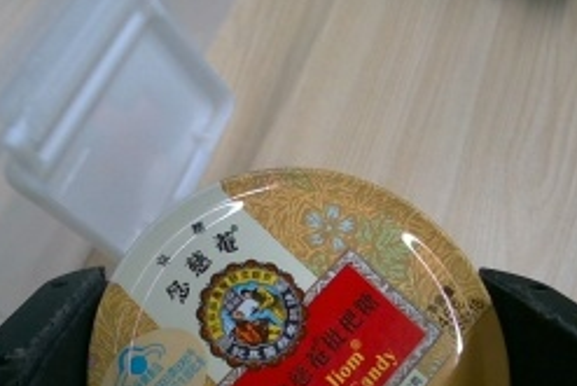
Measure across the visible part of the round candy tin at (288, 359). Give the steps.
Actual size ≈ 6.5 cm
Edges: (92, 359), (505, 359)
Size in the image = 505 - 92 = 413 px
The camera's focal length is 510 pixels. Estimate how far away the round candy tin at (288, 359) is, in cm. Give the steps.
Distance = focal length * actual size / size in the image = 510 * 6.5 / 413 = 8.0 cm
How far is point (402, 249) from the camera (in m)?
0.08
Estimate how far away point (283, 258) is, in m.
0.08
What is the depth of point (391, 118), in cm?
24.3
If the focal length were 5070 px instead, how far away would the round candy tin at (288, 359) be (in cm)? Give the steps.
Distance = focal length * actual size / size in the image = 5070 * 6.5 / 413 = 79.8 cm
